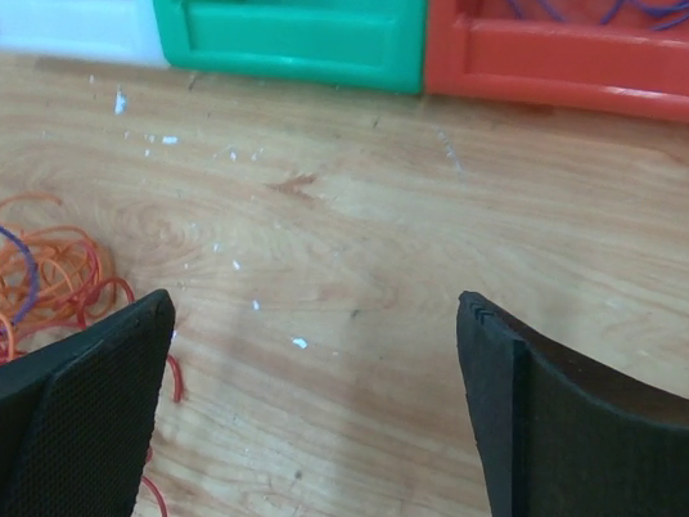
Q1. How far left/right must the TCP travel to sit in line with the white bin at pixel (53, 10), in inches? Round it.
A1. left 5 inches

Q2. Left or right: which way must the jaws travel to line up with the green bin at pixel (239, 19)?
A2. left

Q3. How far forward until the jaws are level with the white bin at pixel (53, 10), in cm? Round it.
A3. 17 centimeters

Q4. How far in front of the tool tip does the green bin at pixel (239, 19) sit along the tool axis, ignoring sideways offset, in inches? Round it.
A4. 5 inches

